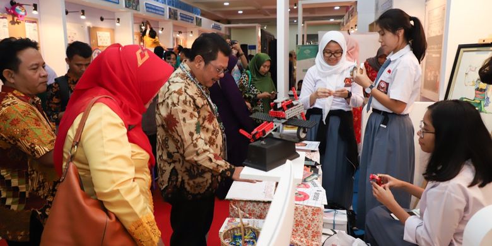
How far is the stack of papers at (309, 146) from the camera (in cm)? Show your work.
Edges: (295, 145), (318, 147)
Real size ≈ 16.0 cm
Apparent size = √((318 − 295)² + (147 − 145)²) = 23 px
Focal length ≈ 340 px
Depth = focal length × real size ÷ apparent size = 340 × 16.0 ÷ 23 = 236.5 cm
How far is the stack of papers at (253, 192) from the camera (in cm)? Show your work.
Edges: (228, 190), (274, 192)
Real size ≈ 24.7 cm
Apparent size = √((274 − 228)² + (192 − 190)²) = 46 px
Depth = focal length × real size ÷ apparent size = 340 × 24.7 ÷ 46 = 182.6 cm
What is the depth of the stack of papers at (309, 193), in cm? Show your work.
Edges: (295, 193), (325, 193)
Real size ≈ 14.7 cm
Apparent size = 325 − 295 = 30 px
Depth = focal length × real size ÷ apparent size = 340 × 14.7 ÷ 30 = 166.6 cm
